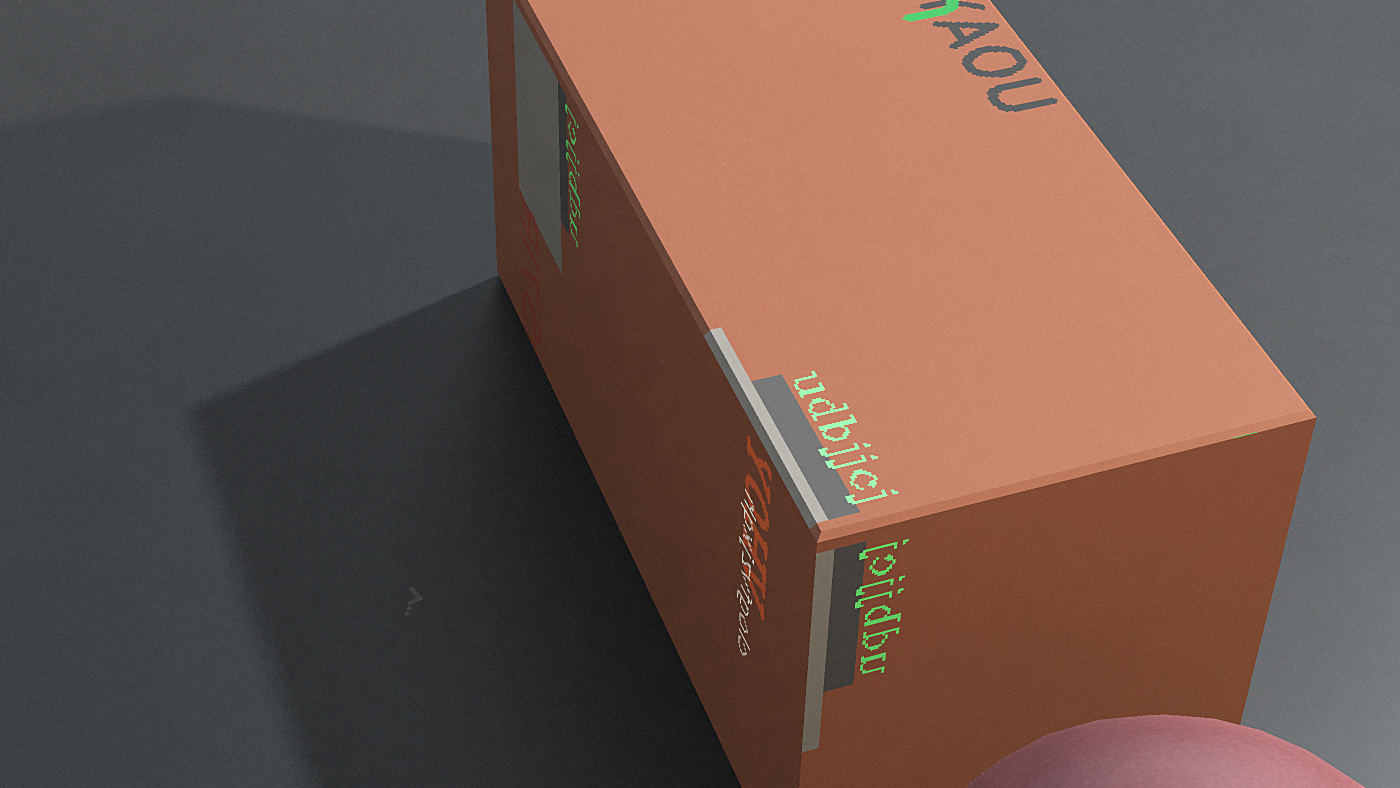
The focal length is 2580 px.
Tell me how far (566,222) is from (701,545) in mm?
58

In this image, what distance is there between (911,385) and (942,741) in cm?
4.7

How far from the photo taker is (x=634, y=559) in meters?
0.374

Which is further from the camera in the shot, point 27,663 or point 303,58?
point 303,58

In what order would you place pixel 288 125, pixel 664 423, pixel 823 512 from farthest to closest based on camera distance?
pixel 288 125 > pixel 664 423 > pixel 823 512

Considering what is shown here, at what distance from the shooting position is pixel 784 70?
1.157 feet

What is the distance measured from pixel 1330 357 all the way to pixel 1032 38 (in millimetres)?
96

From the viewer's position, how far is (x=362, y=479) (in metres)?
0.386

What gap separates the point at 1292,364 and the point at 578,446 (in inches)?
4.51

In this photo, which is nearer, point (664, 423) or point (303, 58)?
point (664, 423)

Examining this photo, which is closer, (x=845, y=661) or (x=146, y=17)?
(x=845, y=661)

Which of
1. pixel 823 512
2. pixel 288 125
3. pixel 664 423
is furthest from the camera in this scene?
pixel 288 125

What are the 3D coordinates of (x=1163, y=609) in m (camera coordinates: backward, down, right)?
(-0.319, 0.027, 0.057)

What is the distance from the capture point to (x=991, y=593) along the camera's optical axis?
1.000ft

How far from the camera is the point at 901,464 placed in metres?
0.296

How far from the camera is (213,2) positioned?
478 millimetres

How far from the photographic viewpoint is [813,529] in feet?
0.948

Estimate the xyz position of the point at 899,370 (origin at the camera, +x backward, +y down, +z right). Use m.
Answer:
(-0.308, -0.003, 0.024)

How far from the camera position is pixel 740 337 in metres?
0.312

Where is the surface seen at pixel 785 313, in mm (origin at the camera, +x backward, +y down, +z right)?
(-315, -10, 10)

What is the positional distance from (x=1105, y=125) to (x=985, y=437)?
16.9 cm

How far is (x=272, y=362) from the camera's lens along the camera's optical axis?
40.5 cm

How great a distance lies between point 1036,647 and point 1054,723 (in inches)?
0.65
